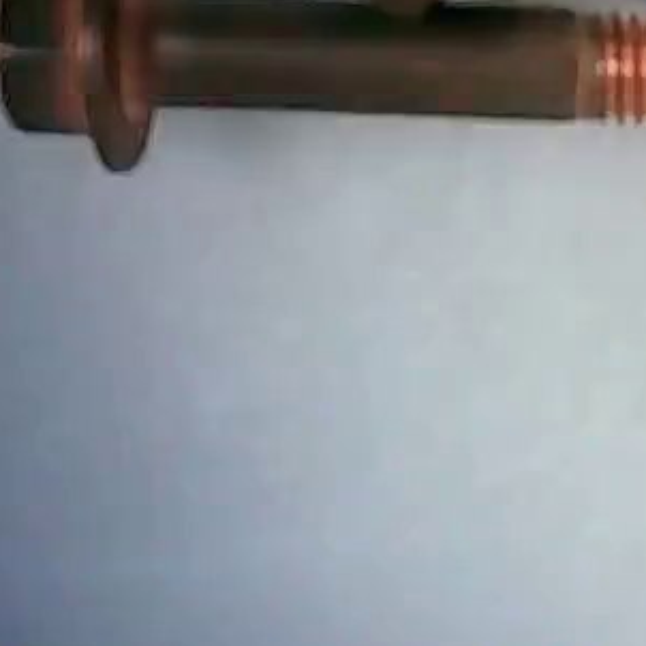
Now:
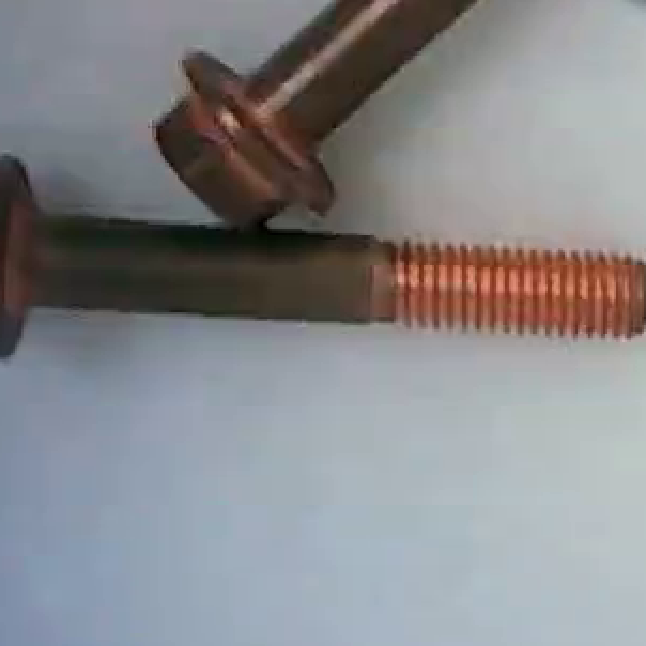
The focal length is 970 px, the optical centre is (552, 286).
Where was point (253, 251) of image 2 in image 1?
moved
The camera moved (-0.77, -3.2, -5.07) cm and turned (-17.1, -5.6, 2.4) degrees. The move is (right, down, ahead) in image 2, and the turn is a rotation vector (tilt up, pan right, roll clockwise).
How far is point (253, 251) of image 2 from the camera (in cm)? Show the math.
Same point in image 1: it moved, so can't triangulate
Depth by eye ≈ 20.5 cm
